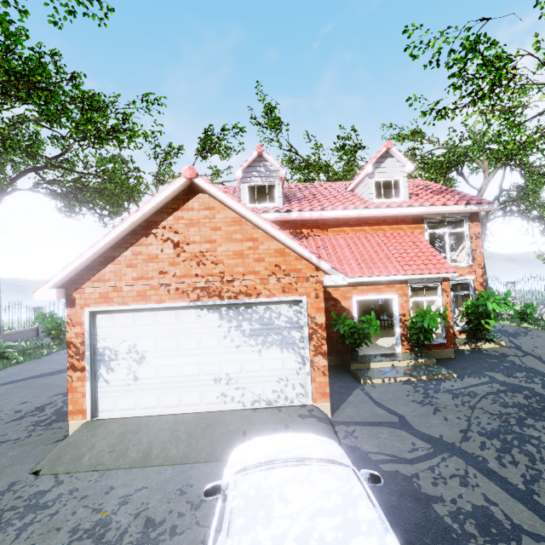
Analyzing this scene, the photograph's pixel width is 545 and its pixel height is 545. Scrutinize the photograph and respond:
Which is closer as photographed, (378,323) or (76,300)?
(76,300)

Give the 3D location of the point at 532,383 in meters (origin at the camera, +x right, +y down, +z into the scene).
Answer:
(7.45, 3.18, 7.80)

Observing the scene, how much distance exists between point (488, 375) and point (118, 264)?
439 inches

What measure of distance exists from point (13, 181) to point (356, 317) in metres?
16.6

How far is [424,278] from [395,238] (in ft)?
8.29

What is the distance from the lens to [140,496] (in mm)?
4273

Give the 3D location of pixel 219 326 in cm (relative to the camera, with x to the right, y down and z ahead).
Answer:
(-128, 130, 654)

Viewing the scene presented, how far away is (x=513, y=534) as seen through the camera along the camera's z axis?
3.35 meters

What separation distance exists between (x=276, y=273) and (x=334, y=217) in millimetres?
7157

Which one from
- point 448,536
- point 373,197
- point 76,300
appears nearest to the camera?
point 448,536

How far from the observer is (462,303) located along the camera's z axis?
14289mm

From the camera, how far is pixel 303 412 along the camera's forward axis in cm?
614

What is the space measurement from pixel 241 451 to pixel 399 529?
224cm

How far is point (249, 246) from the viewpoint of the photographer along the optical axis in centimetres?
654

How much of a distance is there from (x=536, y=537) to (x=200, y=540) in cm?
412

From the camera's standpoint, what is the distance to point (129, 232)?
645cm

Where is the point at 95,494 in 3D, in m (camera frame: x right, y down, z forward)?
(-2.84, 3.56, 4.38)

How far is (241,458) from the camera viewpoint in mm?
3674

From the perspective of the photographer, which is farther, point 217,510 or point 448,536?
point 448,536

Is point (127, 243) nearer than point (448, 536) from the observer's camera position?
No

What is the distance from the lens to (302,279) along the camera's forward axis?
656cm

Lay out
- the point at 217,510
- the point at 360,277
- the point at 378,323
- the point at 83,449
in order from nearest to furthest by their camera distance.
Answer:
the point at 217,510, the point at 83,449, the point at 378,323, the point at 360,277

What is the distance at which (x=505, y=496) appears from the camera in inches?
155
